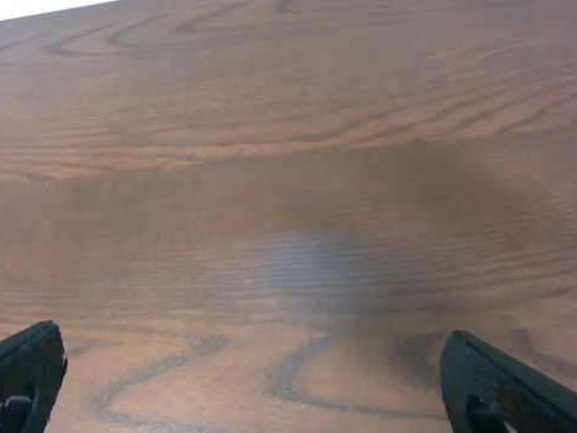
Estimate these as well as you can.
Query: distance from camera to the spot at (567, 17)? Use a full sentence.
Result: From the viewpoint of this photo, the spot at (567, 17) is 45.1 cm away.
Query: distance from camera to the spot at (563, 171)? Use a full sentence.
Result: From the viewpoint of this photo, the spot at (563, 171) is 35.2 cm away.
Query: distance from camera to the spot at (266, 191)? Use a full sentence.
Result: From the viewpoint of this photo, the spot at (266, 191) is 36.6 cm away.
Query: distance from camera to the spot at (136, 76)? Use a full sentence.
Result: From the viewpoint of this photo, the spot at (136, 76) is 47.2 cm away.
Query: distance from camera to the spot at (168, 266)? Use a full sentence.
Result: From the viewpoint of this photo, the spot at (168, 266) is 33.4 cm away.
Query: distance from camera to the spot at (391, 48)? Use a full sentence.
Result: From the viewpoint of this photo, the spot at (391, 48) is 45.3 cm away.
